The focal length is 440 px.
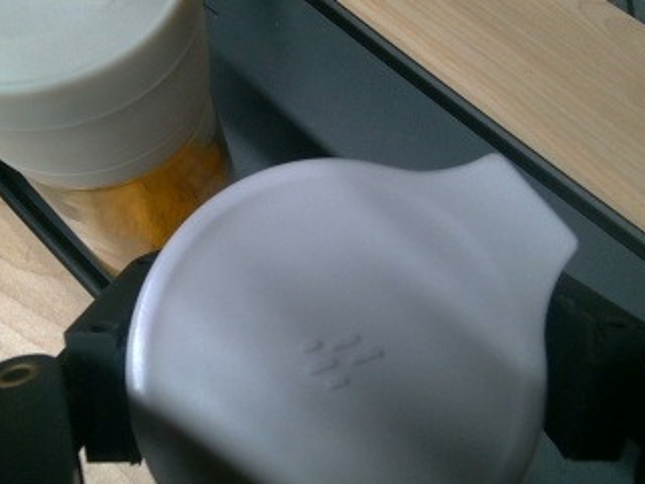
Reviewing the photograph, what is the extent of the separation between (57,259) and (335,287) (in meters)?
0.167

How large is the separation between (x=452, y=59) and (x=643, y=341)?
9.12 inches

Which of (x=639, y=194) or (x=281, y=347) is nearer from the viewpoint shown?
(x=281, y=347)

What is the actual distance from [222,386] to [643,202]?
0.878 feet

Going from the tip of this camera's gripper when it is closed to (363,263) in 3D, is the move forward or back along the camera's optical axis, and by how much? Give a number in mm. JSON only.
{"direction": "back", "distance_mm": 41}

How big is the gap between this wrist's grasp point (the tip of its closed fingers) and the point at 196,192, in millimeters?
43

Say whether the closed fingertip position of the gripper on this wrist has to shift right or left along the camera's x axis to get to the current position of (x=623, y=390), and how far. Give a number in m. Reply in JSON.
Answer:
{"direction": "right", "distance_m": 0.048}

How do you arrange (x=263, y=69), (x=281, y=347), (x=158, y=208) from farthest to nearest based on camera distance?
(x=263, y=69) → (x=158, y=208) → (x=281, y=347)

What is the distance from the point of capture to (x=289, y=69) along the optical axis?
0.772 feet

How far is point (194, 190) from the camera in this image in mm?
122

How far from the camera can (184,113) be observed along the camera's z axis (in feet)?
0.296

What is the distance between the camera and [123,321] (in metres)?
0.069

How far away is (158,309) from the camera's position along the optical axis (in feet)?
0.215

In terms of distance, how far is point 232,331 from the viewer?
2.60 inches

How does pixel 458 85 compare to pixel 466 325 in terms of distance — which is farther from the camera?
pixel 458 85

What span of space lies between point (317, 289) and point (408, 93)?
0.196 m

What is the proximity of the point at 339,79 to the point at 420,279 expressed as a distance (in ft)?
0.623

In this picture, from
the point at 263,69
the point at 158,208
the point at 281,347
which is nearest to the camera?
the point at 281,347

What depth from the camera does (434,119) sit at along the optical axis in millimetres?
236

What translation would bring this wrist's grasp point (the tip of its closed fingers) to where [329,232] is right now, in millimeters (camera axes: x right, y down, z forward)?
(1, -8, -40)

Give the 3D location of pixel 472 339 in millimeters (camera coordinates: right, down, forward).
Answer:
(23, 15, 70)

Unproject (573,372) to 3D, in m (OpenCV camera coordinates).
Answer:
(0.042, 0.022, 0.077)

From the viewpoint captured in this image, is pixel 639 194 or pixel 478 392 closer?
pixel 478 392

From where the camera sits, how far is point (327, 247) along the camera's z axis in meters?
0.071

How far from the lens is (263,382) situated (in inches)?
2.53

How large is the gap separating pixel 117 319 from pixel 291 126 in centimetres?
17.1

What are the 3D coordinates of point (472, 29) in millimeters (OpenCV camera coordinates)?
(92, -131, 276)
